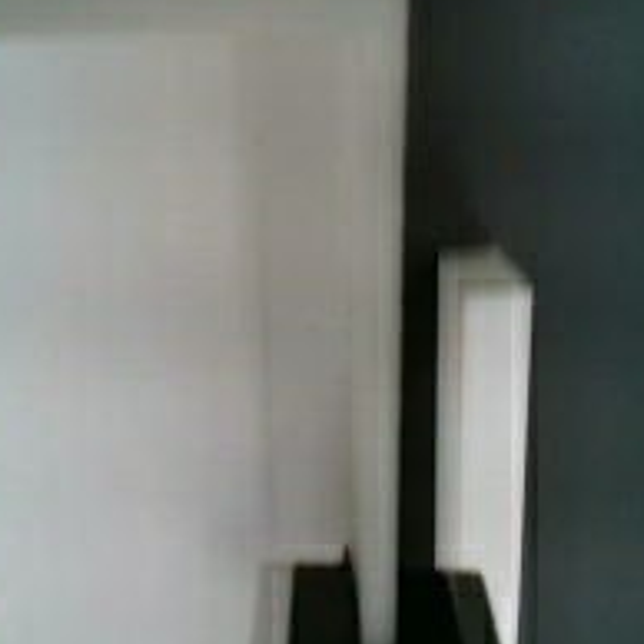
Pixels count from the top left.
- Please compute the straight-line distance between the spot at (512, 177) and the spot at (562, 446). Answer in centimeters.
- approx. 6.4 centimeters
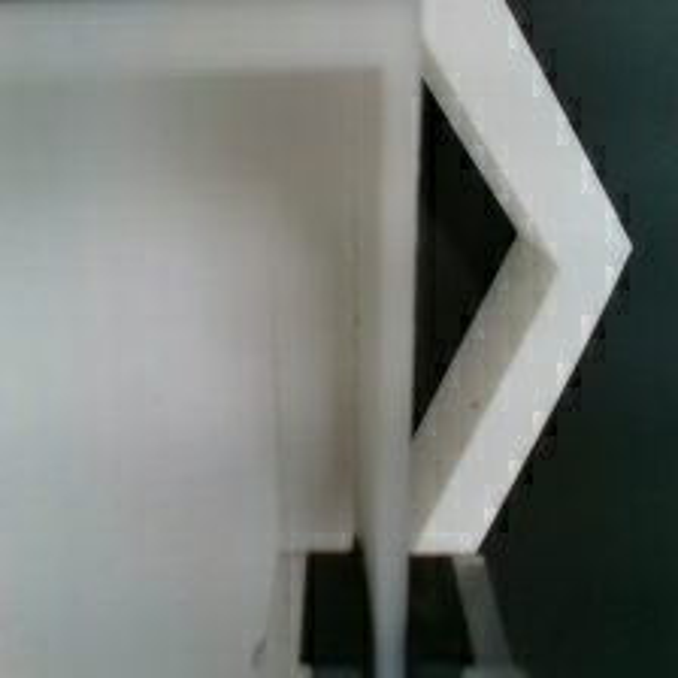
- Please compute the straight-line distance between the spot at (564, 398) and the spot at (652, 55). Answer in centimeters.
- approx. 8.2 centimeters
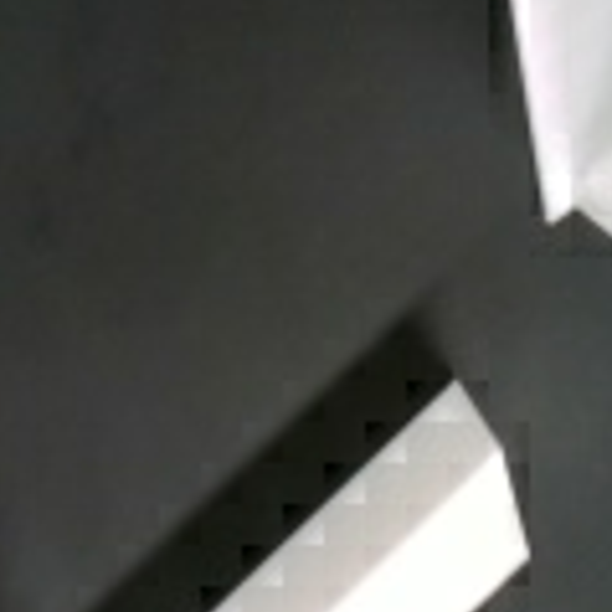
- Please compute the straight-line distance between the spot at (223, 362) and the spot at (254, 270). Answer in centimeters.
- approx. 1.7 centimeters
